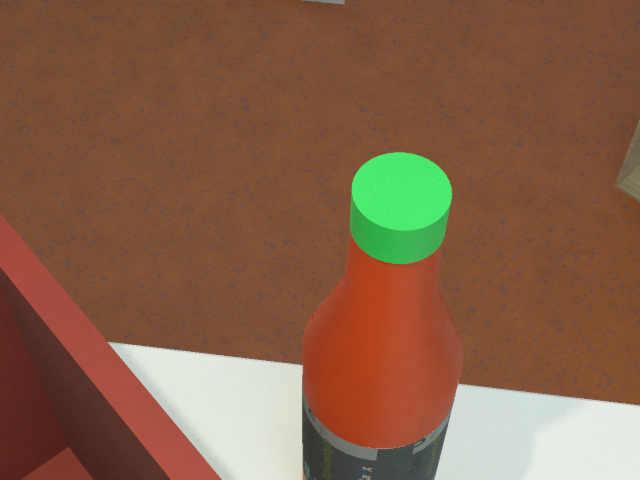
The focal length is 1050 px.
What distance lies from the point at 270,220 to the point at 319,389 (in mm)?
1349

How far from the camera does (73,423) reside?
44.4cm

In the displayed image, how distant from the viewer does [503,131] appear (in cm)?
184.3

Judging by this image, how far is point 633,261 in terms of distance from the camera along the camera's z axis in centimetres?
168.2

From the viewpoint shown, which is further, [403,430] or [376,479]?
[376,479]

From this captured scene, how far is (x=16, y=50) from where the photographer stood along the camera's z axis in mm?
1947

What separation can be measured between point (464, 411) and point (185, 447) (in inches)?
9.02

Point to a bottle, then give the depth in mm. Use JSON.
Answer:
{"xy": [384, 335], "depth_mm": 349}

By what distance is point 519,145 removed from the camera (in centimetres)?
182.4

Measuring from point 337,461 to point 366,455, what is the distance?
19mm

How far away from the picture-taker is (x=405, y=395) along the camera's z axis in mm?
365

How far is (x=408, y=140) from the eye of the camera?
1.83 meters

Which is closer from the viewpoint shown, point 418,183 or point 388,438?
point 418,183

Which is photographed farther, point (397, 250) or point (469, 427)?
point (469, 427)

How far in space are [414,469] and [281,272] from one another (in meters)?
1.25

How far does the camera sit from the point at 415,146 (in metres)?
1.82

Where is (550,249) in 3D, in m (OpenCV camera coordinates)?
(0.373, 0.015, 1.694)

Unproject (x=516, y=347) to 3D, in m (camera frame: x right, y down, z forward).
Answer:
(0.297, 0.163, 1.585)
